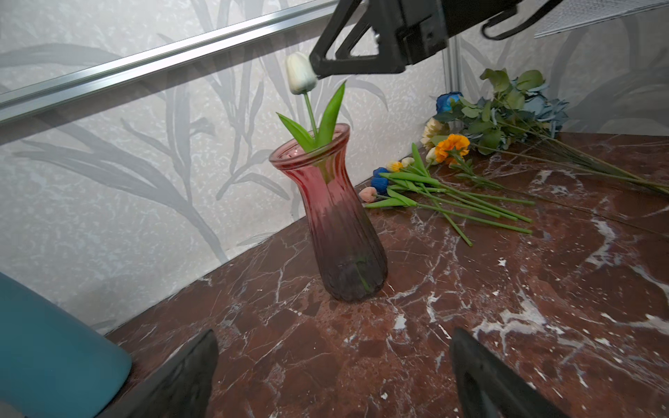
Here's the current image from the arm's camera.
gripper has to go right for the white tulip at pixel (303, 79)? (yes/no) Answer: No
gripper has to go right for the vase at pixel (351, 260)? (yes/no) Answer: Yes
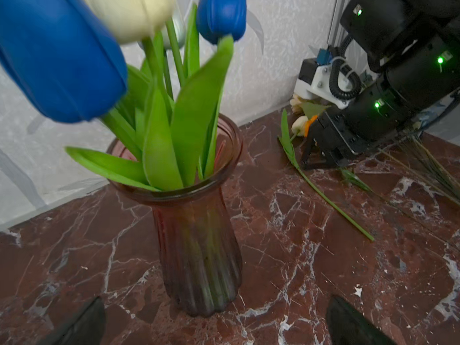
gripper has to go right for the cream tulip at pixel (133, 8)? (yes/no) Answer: No
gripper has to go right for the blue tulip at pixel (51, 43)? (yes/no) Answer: No
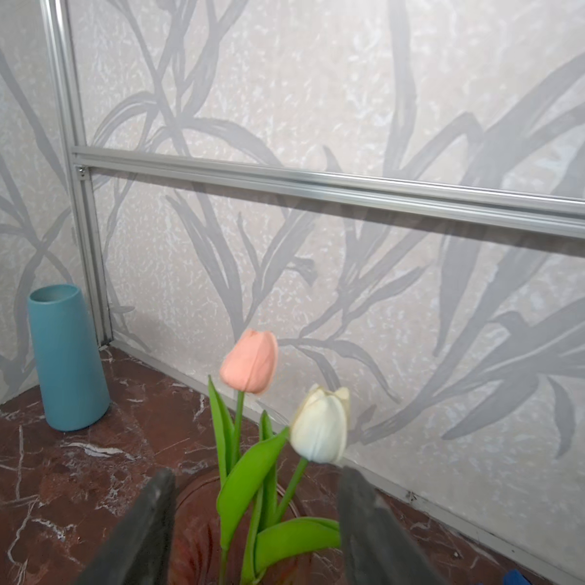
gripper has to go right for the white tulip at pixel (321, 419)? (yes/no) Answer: Yes
